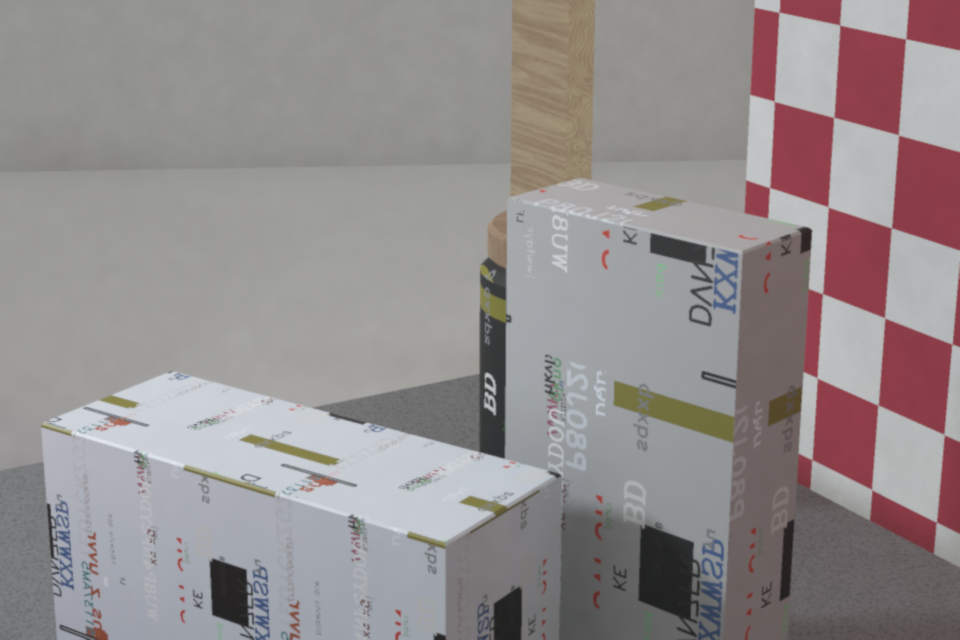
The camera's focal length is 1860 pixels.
the spot at (x=75, y=319) camera distance (meters) = 3.1
distance from camera to the spot at (x=483, y=88) (meters) = 4.1
the spot at (x=465, y=592)/the spot at (x=801, y=591) closer to camera = spot at (x=465, y=592)
camera proximity the spot at (x=796, y=440) vs the spot at (x=347, y=57) = spot at (x=796, y=440)
the spot at (x=323, y=110) camera distance (meters) = 4.1
